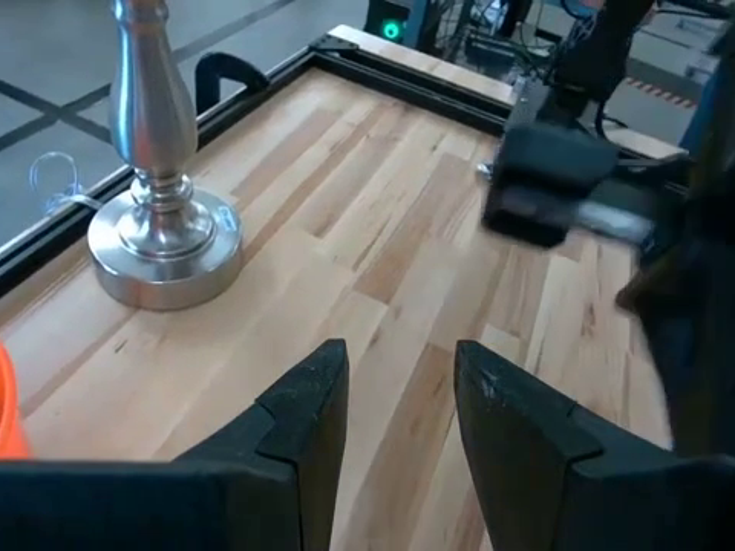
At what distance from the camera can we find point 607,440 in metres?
0.064

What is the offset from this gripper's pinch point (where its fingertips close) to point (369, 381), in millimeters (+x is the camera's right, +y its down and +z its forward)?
(-7, 66, 292)

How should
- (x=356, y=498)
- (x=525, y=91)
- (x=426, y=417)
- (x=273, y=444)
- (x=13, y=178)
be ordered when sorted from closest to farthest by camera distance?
(x=273, y=444) → (x=356, y=498) → (x=426, y=417) → (x=525, y=91) → (x=13, y=178)

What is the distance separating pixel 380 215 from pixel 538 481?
1.611 feet

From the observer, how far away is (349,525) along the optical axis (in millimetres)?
325

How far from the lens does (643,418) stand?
427 mm

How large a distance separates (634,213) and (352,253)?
350 mm

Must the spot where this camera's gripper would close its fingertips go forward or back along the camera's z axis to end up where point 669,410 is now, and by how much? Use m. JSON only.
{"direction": "forward", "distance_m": 0.044}

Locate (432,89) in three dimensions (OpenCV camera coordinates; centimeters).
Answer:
(10.0, -28.6, 76.5)

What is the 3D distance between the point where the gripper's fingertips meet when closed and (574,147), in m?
0.093

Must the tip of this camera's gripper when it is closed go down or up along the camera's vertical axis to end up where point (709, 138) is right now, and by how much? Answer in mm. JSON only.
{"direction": "up", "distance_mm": 66}

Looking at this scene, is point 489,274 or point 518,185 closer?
point 518,185

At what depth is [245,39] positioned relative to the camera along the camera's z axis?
2.814 m

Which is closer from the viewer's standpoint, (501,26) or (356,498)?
(356,498)

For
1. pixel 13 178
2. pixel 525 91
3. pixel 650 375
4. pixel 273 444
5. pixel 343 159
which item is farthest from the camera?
pixel 13 178

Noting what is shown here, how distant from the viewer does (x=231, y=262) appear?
0.431 metres

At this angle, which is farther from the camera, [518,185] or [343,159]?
[343,159]

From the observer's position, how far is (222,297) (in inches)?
17.00

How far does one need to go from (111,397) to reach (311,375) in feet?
1.078

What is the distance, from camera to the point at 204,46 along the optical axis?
2676mm

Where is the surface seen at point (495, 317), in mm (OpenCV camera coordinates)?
(122, 40, 475)

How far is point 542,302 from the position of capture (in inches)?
19.78

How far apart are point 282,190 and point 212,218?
0.397 ft

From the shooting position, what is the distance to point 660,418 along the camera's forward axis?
430mm

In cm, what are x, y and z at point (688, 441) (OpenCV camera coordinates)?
(9.5, 4.9, 14.6)

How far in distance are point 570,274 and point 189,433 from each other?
411 mm
